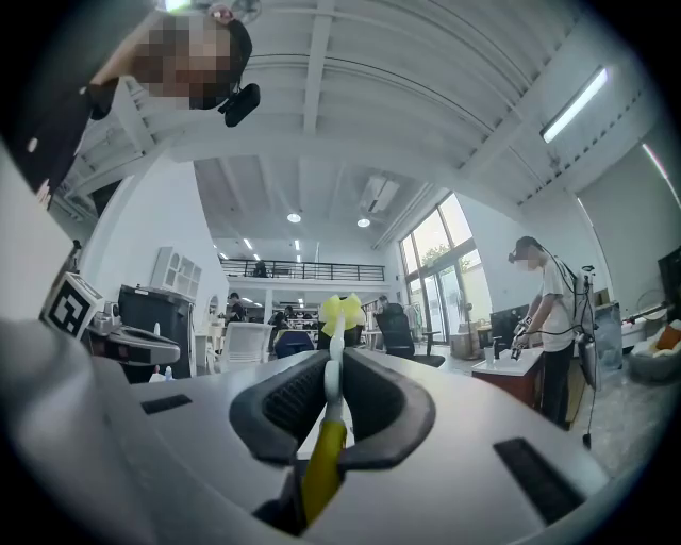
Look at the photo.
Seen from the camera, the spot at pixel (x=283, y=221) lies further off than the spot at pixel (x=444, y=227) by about two hundred twenty-one centimetres.
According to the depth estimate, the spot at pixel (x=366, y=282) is seven hundred twenty centimetres from the camera.
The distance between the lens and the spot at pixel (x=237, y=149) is one hundred fifteen centimetres.
